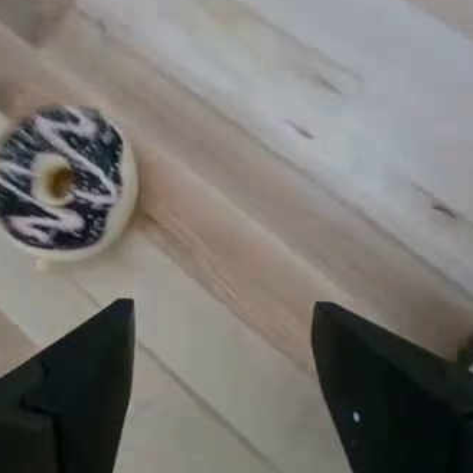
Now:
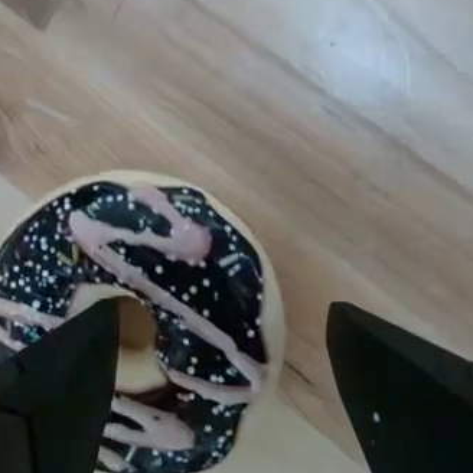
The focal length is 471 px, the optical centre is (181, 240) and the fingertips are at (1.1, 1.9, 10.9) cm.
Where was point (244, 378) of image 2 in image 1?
[107, 189]
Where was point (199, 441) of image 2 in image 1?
[86, 225]
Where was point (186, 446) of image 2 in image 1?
[80, 227]
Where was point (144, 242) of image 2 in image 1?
[68, 128]
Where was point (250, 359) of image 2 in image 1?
[111, 181]
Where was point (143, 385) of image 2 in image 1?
[63, 202]
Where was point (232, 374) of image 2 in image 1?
[102, 187]
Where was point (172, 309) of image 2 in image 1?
[77, 160]
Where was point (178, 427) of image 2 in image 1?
[76, 217]
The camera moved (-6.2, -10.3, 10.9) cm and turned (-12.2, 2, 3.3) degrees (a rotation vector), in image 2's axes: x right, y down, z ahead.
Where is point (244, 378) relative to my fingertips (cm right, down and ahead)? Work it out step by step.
In image 1: (107, 189)
Lens distortion: small
Without the rotation = (107, 189) rotated by (12.2, -2, -3.3) degrees = (80, 88)
Shift in y = 88 - 378 = -290 px
Pixels from centre = 88 - 240 = -152 px
Depth = (focal length * move down - pixels from centre * move ahead) / shift = (471 * (-10.3) - (-152) * 10.9) / (-290) = (-4851.3 - (-1656.8)) / (-290) = -3194.5 / (-290) = 11.0 cm
Right of the camera = (x - centre x) * depth / focal length = (244 - 181) * 11.0 / 471 = 1.5 cm
Down from the camera = (y - centre y) * depth / focal length = (378 - 240) * 11.0 / 471 = 3.2 cm
Offset = (right, down, depth) - fingertips = (1.5, 3.2, 11.0) - (1.1, 1.9, 10.9) = (0.4, 1.3, 0.1) cm
Is that point where the fingertips would close? maybe
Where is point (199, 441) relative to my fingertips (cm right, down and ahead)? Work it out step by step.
In image 1: (86, 225)
Lens distortion: small
Without the rotation = (86, 225) rotated by (12.2, -2, -3.3) degrees = (62, 128)
Shift in y = 128 - 441 = -313 px
Pixels from centre = 128 - 240 = -112 px
Depth = (focal length * move down - pixels from centre * move ahead) / shift = (471 * (-10.3) - (-112) * 10.9) / (-313) = (-4851.3 - (-1220.8)) / (-313) = -3630.5 / (-313) = 11.6 cm
Right of the camera = (x - centre x) * depth / focal length = (199 - 181) * 11.6 / 471 = 0.4 cm
Down from the camera = (y - centre y) * depth / focal length = (441 - 240) * 11.6 / 471 = 5.0 cm
Offset = (right, down, depth) - fingertips = (0.4, 5.0, 11.6) - (1.1, 1.9, 10.9) = (-0.7, 3.1, 0.7) cm
Is that point where the fingertips would close? no
